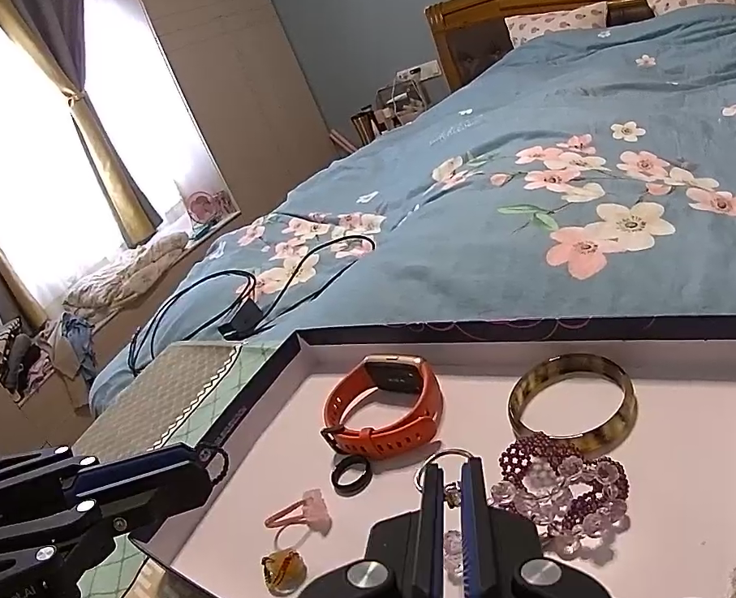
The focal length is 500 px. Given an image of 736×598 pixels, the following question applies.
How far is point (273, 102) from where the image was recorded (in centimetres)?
269.1

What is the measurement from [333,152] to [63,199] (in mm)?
1633

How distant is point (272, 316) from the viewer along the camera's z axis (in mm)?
773

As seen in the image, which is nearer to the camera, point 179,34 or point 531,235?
point 531,235

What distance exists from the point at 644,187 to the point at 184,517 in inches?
23.03

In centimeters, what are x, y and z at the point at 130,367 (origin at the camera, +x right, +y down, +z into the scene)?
(-49.5, 12.5, 94.1)

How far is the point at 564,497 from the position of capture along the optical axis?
0.572 feet

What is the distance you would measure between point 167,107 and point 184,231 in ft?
2.24

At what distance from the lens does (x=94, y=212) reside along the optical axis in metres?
2.34

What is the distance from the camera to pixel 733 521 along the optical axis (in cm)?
13.5

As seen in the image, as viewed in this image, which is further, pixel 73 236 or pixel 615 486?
pixel 73 236

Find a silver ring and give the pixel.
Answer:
(443, 462)

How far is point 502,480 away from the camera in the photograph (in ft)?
0.67

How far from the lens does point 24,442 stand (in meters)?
1.67

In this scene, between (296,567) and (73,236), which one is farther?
(73,236)

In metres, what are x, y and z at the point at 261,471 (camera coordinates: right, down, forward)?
(-0.067, 0.103, 0.288)

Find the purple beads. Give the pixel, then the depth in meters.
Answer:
[562,492], 0.177 meters

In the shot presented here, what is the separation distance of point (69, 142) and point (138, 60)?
557mm

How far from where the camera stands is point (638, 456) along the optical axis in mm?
183
